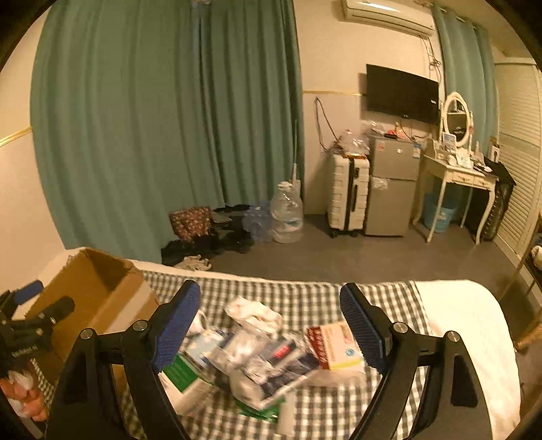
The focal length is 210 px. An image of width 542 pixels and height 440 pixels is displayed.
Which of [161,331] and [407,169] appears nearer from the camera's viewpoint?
[161,331]

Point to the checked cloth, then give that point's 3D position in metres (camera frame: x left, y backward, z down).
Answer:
[305,298], at (-0.068, -0.392, 0.139)

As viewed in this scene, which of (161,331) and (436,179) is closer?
(161,331)

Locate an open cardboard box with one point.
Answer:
(95, 291)

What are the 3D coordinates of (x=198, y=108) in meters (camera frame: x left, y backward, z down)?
(0.662, -1.613, -1.099)

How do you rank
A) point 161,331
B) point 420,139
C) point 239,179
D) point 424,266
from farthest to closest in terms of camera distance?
point 239,179, point 420,139, point 424,266, point 161,331

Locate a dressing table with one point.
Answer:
(457, 176)

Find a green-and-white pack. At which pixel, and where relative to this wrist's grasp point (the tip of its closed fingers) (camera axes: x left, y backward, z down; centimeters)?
(181, 376), offset (11.7, -7.4, 15.7)

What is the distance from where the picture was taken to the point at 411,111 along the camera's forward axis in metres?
1.27

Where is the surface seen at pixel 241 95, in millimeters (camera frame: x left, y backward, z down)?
(265, -1622, -1206)

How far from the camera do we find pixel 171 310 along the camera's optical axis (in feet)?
0.26

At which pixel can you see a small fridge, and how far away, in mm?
(393,186), 1337 mm

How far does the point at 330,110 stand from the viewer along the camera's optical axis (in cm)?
152.3

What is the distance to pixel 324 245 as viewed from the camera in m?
1.56

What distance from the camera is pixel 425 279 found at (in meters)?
1.13

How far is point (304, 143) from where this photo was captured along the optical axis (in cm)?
172.1

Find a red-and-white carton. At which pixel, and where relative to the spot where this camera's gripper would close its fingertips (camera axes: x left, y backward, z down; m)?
(335, 345), offset (-0.101, -0.149, 0.148)

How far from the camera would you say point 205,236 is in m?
1.47

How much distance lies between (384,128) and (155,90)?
183.6cm

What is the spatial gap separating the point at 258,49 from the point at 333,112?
2.992ft

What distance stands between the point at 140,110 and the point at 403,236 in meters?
2.23

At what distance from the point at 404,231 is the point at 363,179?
2.024 feet

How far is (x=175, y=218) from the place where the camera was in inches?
61.30
